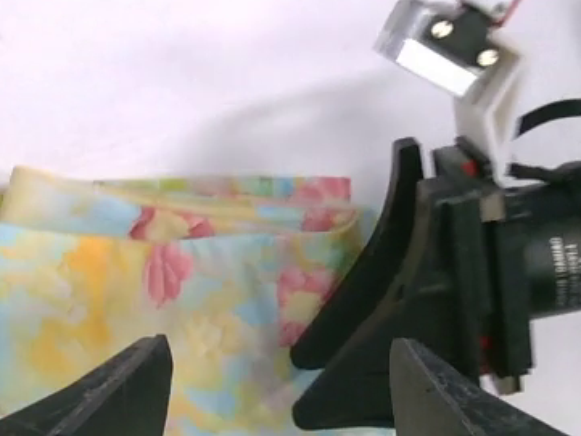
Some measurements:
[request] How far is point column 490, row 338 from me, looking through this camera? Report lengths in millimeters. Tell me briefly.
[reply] I'd estimate 242 mm.
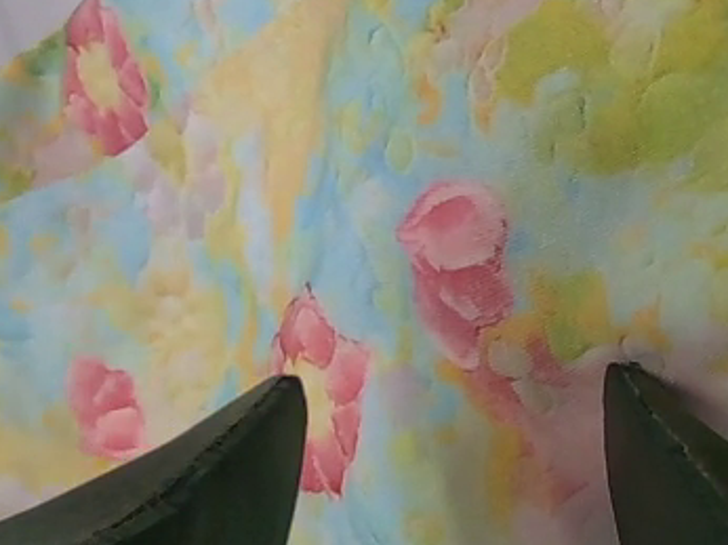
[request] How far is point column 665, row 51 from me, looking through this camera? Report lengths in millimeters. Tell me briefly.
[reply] I'd estimate 117 mm.
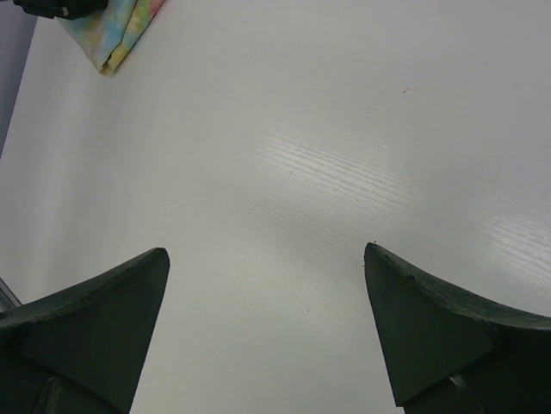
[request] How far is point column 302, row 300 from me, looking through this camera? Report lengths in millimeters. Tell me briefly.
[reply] I'd estimate 324 mm.
